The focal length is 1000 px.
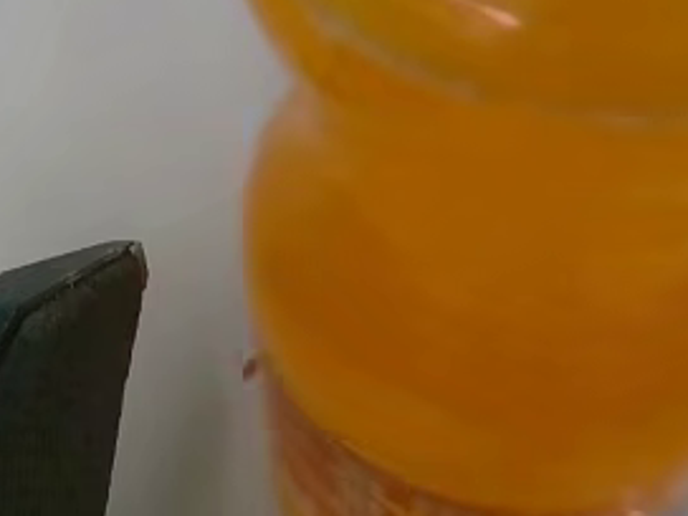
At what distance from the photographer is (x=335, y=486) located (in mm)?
117

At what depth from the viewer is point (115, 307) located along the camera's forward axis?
96mm

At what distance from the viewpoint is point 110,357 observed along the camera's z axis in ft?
0.309

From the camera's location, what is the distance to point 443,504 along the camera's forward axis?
0.103 meters

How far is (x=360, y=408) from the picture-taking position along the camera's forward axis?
0.333 ft

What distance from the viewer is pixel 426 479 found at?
99mm

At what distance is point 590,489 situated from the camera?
0.337 feet

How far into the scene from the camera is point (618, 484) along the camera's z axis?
106 mm
